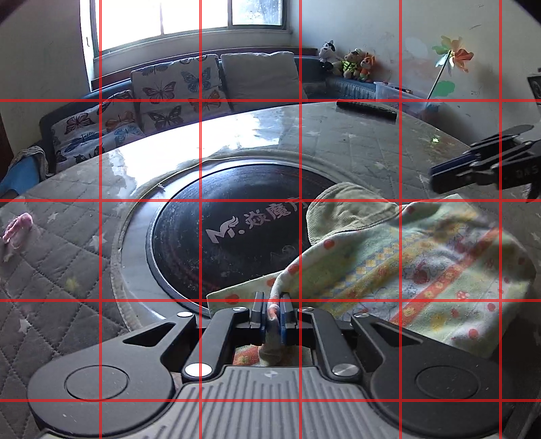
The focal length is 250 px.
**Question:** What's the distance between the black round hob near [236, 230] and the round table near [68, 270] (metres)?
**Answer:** 0.189 meters

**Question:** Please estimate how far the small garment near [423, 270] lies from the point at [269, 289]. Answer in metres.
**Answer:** 0.119 meters

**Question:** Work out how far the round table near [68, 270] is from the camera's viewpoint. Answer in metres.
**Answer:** 0.195 meters

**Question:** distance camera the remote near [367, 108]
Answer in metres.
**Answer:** 0.552 meters

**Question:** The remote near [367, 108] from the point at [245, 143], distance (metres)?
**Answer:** 0.376 meters

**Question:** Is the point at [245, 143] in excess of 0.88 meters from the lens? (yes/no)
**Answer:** no

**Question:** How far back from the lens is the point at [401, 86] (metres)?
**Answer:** 1.451 meters

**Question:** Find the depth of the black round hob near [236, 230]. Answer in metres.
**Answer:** 0.244 meters

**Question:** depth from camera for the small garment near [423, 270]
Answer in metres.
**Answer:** 0.167 meters

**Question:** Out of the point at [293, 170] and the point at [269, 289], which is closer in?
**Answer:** the point at [269, 289]

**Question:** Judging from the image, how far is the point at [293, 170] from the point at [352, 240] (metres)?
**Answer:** 0.167 meters

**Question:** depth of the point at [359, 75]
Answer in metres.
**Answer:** 1.639 meters

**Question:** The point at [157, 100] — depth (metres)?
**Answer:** 1.295 meters

